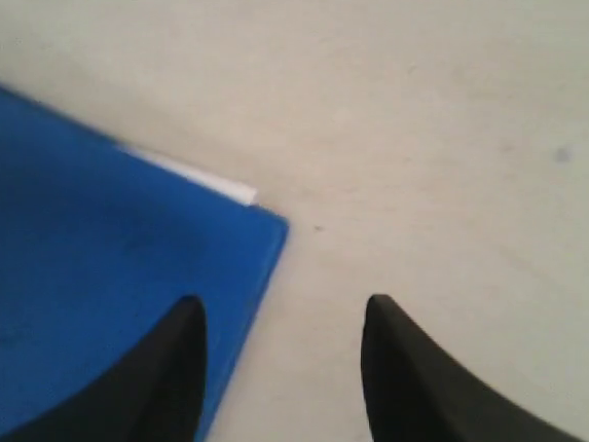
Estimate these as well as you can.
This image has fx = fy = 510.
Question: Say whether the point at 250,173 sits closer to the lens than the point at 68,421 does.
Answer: no

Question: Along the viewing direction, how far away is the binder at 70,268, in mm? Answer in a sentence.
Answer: The camera is separated from the binder at 70,268 by 185 mm.

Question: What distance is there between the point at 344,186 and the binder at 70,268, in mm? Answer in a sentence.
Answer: A straight line from the point at 344,186 to the binder at 70,268 would be 104 mm long.

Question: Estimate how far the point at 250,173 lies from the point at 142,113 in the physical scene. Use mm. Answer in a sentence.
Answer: Measured point to point, the point at 142,113 and the point at 250,173 are 48 mm apart.

